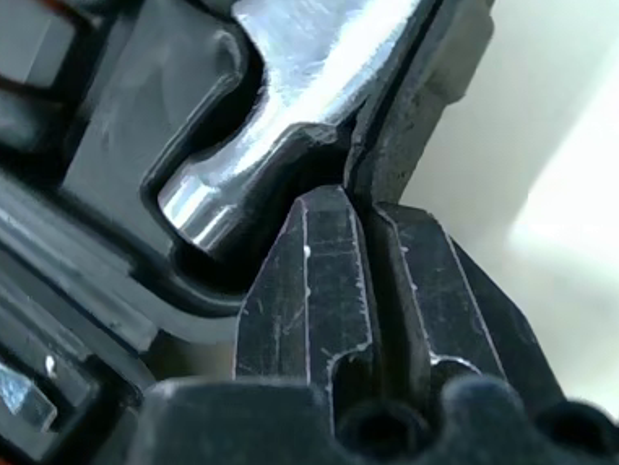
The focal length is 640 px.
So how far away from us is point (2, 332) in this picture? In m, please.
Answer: 0.147 m
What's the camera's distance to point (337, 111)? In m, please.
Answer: 0.114 m
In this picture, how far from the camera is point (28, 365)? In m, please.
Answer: 0.144 m
